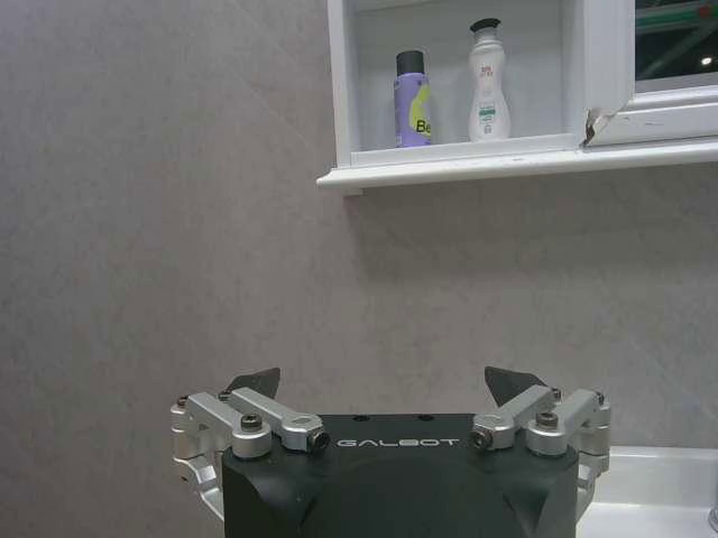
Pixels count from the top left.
width (the purple bottle located at column 413, row 100): 4.2 cm
estimated 3D distance, the purple bottle located at column 413, row 100 to the white bottle located at column 489, row 82: 9.0 cm
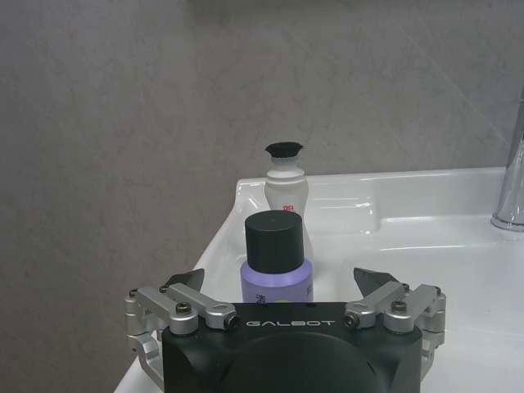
width (the black cap located at column 275, row 261): 3.0 cm
estimated 3D distance, the dark cap located at column 284, row 150 to the black cap located at column 275, row 261: 14.6 cm
